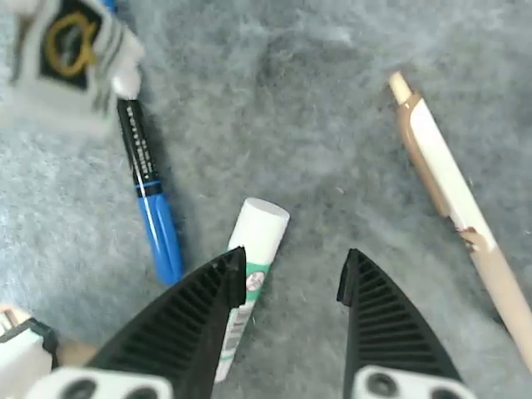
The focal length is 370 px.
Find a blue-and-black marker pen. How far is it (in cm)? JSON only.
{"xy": [155, 207], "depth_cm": 16.3}
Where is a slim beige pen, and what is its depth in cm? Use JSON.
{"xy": [449, 194], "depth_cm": 14.6}
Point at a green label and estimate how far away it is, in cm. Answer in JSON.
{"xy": [257, 270], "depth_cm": 15.5}
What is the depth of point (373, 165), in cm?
15.6
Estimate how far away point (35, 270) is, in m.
0.187
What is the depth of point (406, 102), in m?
0.143
